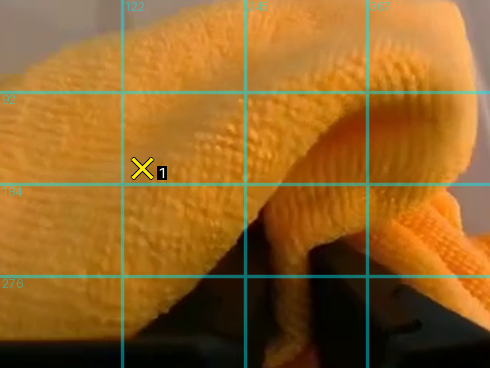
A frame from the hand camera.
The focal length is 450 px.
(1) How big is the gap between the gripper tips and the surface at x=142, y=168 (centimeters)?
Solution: approx. 4.9 centimeters
